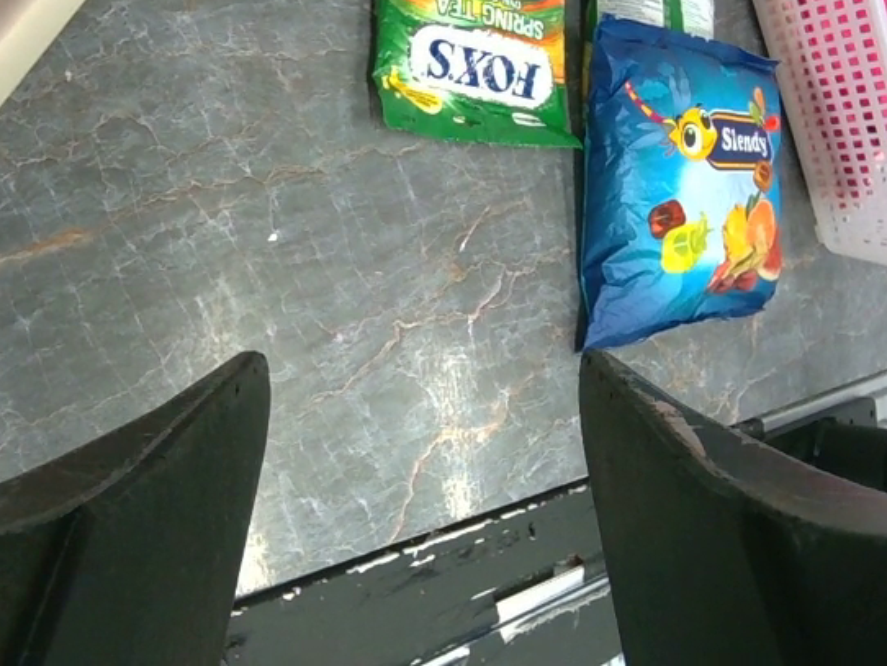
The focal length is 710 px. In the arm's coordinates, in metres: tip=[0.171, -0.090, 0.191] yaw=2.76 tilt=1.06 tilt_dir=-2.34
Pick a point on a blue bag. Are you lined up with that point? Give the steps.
Blue bag: pixel (681, 190)
Going straight down, the gripper lands at: (183, 341)
Offset right in the picture ≈ 0.283 m
Offset up in the picture ≈ 0.083 m
Picture right, in the arm's axes = (cos(yaw), sin(yaw)) = (cos(2.76), sin(2.76)) = (-0.928, 0.372)
Picture up, in the arm's axes = (-sin(yaw), cos(yaw)) = (-0.372, -0.928)
Move = offset right × picture right + offset up × picture up = 0.283 × (-0.928, 0.372) + 0.083 × (-0.372, -0.928) = (-0.293, 0.028) m
New position = tip + move = (0.171, -0.090) + (-0.293, 0.028) = (-0.122, -0.062) m
Distance to move = √((-0.293)² + 0.028²) = 0.294 m
Lined up (within 0.02 m)? 0.294 ≥ 0.02, so no
